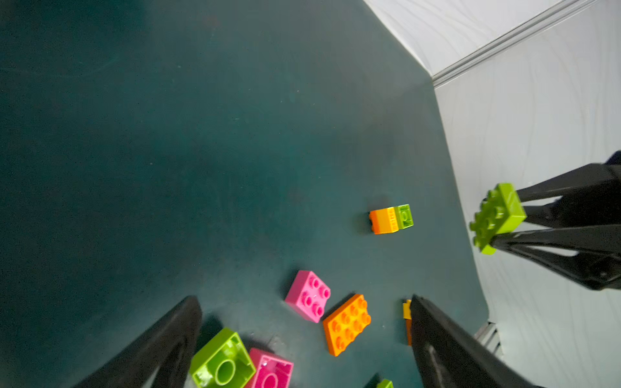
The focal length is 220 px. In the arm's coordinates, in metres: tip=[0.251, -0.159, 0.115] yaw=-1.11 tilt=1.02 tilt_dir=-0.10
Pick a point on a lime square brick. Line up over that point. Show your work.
Lime square brick: at (501, 214)
Going straight down, the gripper lands at: (223, 293)
Error right in the picture ≈ 0.154 m
Error up in the picture ≈ 0.053 m
Picture right, in the arm's axes = (cos(yaw), sin(yaw)) = (cos(-1.11), sin(-1.11)) = (0.445, -0.896)
Picture up, in the arm's axes = (-sin(yaw), cos(yaw)) = (0.896, 0.445)
Move = error right × picture right + error up × picture up = 0.154 × (0.445, -0.896) + 0.053 × (0.896, 0.445) = (0.116, -0.114) m
Goal = tip + move = (0.251, -0.159) + (0.116, -0.114) = (0.367, -0.273) m
Length of the move = √(0.116² + (-0.114)²) = 0.163 m
Lined up before moving (within 0.02 m)? 0.163 ≥ 0.02, so no
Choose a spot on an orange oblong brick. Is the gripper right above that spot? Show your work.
Orange oblong brick: at (348, 321)
Going straight down, the gripper lands at: (223, 293)
Error right in the picture ≈ 0.132 m
Error up in the picture ≈ -0.032 m
Picture right, in the arm's axes = (cos(yaw), sin(yaw)) = (cos(-1.11), sin(-1.11)) = (0.445, -0.896)
Picture up, in the arm's axes = (-sin(yaw), cos(yaw)) = (0.896, 0.445)
Move = error right × picture right + error up × picture up = 0.132 × (0.445, -0.896) + (-0.032) × (0.896, 0.445) = (0.030, -0.133) m
Goal = tip + move = (0.251, -0.159) + (0.030, -0.133) = (0.281, -0.292) m
Length of the move = √(0.030² + (-0.133)²) = 0.136 m
Lined up (within 0.02 m)? 0.136 ≥ 0.02, so no
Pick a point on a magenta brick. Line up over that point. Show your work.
Magenta brick: at (309, 291)
Going straight down, the gripper lands at: (223, 293)
Error right in the picture ≈ 0.073 m
Error up in the picture ≈ -0.002 m
Picture right, in the arm's axes = (cos(yaw), sin(yaw)) = (cos(-1.11), sin(-1.11)) = (0.445, -0.896)
Picture up, in the arm's axes = (-sin(yaw), cos(yaw)) = (0.896, 0.445)
Move = error right × picture right + error up × picture up = 0.073 × (0.445, -0.896) + (-0.002) × (0.896, 0.445) = (0.031, -0.066) m
Goal = tip + move = (0.251, -0.159) + (0.031, -0.066) = (0.282, -0.225) m
Length of the move = √(0.031² + (-0.066)²) = 0.073 m
Lined up before moving (within 0.02 m)? 0.073 ≥ 0.02, so no
